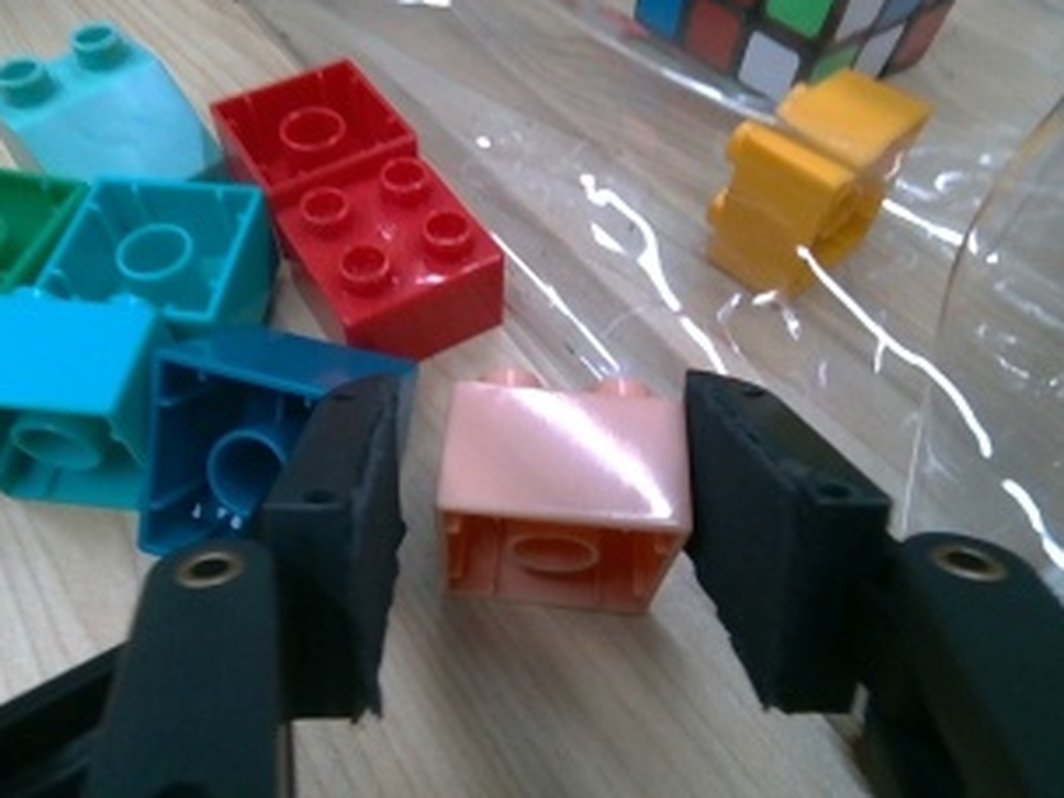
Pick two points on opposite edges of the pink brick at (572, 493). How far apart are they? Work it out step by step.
Physical size ≈ 2.7 cm
Opposite edges: (443, 477), (689, 508)
Size in pixels = √((689 - 443)² + (508 - 477)²) = 248 px
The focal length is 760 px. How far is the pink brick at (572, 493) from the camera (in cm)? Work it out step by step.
Distance from the camera = focal length × physical size / size in pixels = 760 × 2.7 / 248 = 8.3 cm
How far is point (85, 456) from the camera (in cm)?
11.9
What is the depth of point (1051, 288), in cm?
15.4
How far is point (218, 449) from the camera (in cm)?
10.3
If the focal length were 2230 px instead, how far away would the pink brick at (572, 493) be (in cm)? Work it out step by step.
Distance from the camera = focal length × physical size / size in pixels = 2230 × 2.7 / 248 = 24.3 cm
